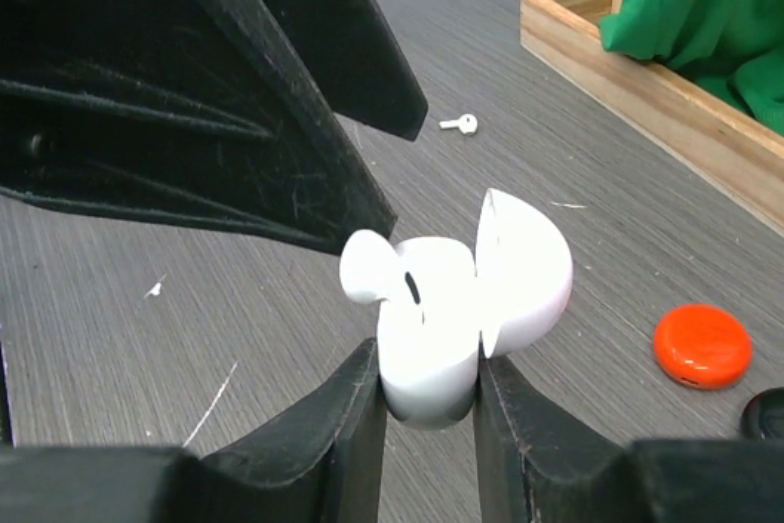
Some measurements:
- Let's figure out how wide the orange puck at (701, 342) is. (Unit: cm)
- 5cm
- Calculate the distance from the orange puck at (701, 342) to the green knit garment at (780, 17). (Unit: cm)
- 28cm
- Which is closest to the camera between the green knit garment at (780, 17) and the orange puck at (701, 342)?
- the orange puck
